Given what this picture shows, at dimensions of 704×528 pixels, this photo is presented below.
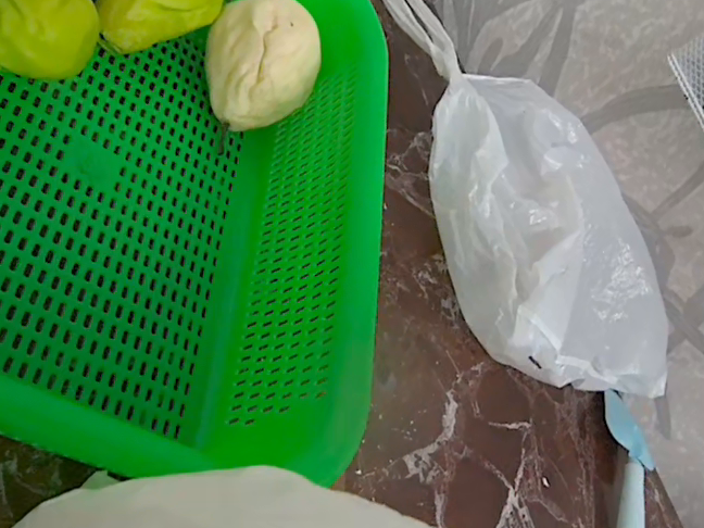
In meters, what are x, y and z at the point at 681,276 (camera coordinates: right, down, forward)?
(0.358, 0.013, 0.761)

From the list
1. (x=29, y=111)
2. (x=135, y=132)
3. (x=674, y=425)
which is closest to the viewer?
(x=29, y=111)

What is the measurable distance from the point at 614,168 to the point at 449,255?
30.4cm

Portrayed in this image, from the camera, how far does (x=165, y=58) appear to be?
0.50 meters

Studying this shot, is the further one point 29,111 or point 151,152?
point 151,152

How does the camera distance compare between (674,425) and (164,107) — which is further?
(674,425)

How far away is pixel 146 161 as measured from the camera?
450 mm

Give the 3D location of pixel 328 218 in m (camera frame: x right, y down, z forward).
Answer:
(-0.012, -0.024, 0.436)

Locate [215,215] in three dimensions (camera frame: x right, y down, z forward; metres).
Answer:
(-0.083, -0.028, 0.471)

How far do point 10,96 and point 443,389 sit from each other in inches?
13.26

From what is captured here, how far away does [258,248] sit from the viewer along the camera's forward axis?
0.46m

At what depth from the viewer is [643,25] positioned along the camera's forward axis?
766 mm

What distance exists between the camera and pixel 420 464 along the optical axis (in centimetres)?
50.2

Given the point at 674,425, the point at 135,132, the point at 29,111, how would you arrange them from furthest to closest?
the point at 674,425 → the point at 135,132 → the point at 29,111

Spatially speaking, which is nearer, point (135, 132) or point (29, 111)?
point (29, 111)

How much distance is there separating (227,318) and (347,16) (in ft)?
0.72

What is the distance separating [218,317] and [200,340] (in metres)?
0.02

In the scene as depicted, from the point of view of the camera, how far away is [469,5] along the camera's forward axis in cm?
89.9

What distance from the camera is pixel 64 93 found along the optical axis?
43.3cm

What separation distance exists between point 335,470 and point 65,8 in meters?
0.25

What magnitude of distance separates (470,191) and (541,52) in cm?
31.0

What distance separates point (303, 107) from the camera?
0.52 m

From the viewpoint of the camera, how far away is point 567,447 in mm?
634
